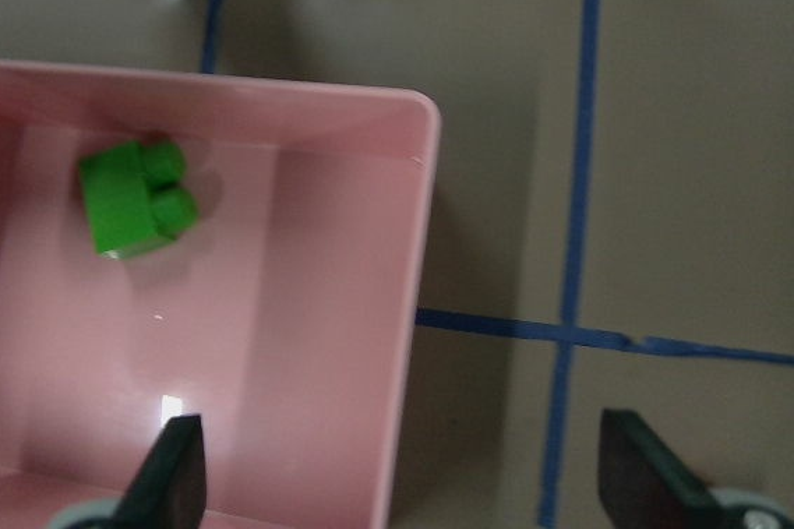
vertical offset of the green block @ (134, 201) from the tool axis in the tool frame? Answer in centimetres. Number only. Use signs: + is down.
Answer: -3.3
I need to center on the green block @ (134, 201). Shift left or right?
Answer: left
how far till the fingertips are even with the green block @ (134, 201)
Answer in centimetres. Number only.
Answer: 23.0
